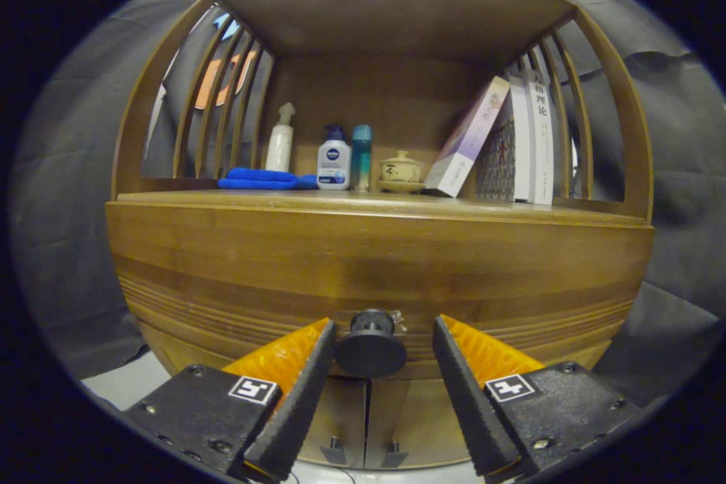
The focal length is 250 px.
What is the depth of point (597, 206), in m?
0.226
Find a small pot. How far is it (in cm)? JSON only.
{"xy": [400, 167], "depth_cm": 41.5}
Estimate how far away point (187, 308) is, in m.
0.145
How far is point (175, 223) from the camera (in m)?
0.137
